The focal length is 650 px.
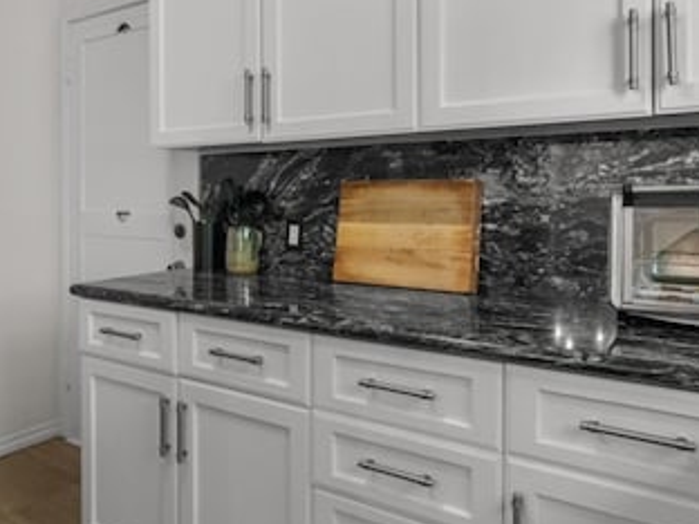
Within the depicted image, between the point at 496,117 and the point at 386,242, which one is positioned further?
the point at 386,242

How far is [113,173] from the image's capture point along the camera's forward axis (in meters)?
2.91

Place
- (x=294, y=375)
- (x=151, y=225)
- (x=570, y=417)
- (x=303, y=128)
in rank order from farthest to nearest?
(x=151, y=225) > (x=303, y=128) > (x=294, y=375) > (x=570, y=417)

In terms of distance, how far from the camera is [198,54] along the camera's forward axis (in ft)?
6.96

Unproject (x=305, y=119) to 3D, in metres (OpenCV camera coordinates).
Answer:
(-0.14, -0.44, 1.94)

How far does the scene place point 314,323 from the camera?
1.56 meters

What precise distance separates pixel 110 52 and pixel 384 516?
91.9 inches

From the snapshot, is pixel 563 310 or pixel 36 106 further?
pixel 36 106

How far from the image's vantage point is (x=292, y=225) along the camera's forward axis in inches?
91.9

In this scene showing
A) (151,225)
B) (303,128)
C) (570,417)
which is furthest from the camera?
(151,225)

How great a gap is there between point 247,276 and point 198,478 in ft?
2.37

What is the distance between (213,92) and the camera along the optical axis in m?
2.11

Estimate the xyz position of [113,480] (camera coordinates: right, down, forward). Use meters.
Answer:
(-0.74, 0.67, 2.03)

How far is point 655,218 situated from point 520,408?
54cm

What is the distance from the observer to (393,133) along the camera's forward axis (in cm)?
184

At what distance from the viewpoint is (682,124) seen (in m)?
1.69

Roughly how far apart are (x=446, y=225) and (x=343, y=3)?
2.39ft

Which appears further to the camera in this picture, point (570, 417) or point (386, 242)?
point (386, 242)

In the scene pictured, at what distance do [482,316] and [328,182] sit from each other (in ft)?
2.80

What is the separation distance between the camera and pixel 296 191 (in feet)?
7.68

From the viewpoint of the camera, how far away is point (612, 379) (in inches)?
50.3

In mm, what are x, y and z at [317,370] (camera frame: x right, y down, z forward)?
(-85, 255, 1603)

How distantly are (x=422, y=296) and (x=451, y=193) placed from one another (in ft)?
1.08
